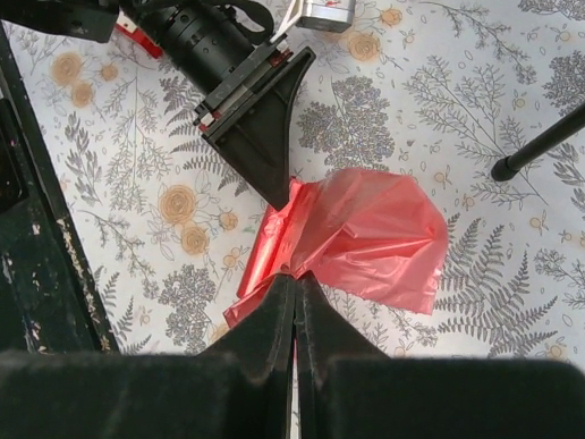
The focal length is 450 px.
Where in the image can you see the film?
(380,234)

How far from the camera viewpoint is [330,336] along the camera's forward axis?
0.090 meters

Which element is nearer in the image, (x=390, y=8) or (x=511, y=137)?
(x=511, y=137)

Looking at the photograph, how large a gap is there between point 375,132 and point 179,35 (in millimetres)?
190

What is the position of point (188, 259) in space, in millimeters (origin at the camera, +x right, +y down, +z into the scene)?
(-101, 39, 437)

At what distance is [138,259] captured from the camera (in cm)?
44.8

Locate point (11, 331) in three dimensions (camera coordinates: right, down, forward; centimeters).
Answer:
(-29.5, 11.8, 46.9)

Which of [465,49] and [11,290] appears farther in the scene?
[11,290]

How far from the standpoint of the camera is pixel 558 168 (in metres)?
0.375

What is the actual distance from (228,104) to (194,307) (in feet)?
0.661

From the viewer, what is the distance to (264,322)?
0.098 metres

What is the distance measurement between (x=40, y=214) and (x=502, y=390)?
1.778 ft

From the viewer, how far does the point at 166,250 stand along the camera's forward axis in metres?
0.443

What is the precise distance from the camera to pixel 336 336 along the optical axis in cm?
9.0

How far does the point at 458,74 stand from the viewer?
0.405 m

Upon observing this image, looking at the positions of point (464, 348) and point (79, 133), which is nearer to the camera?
point (464, 348)

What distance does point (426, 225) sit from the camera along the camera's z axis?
155 millimetres

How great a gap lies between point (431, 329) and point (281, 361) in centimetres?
33.2
